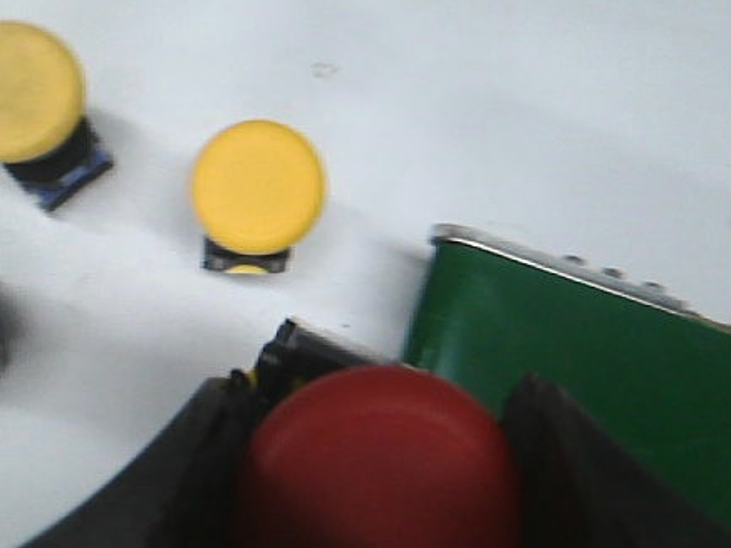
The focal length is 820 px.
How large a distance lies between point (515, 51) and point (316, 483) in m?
0.255

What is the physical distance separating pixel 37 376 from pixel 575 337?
175 mm

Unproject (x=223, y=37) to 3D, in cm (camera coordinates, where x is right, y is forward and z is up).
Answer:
(-5.2, 30.1, 8.7)

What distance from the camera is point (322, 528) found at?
4.16 inches

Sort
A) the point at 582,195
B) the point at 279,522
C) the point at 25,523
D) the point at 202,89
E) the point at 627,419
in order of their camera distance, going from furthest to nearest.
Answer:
the point at 582,195
the point at 202,89
the point at 25,523
the point at 627,419
the point at 279,522

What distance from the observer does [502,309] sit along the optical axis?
0.781 feet

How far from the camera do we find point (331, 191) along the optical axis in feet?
0.997

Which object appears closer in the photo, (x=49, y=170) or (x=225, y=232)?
(x=225, y=232)

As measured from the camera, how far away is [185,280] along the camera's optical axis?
291 millimetres

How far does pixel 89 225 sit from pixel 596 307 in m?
0.171

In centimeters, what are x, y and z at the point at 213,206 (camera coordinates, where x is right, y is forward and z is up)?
(-4.1, 22.2, 1.8)

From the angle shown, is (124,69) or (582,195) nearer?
(124,69)

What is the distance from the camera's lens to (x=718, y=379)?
0.249 meters

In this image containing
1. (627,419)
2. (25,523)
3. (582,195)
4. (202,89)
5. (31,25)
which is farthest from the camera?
(582,195)

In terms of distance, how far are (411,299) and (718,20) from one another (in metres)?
0.179

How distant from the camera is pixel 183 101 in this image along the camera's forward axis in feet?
0.972

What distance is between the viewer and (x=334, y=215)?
0.304 metres

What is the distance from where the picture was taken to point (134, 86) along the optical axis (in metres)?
0.293

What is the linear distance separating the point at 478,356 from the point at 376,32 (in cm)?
14.2

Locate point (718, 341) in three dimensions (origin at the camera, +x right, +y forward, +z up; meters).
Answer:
(0.107, 0.250, -0.020)

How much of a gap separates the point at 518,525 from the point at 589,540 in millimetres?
23

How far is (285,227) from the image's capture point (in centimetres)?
22.5

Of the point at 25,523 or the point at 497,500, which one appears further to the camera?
the point at 25,523
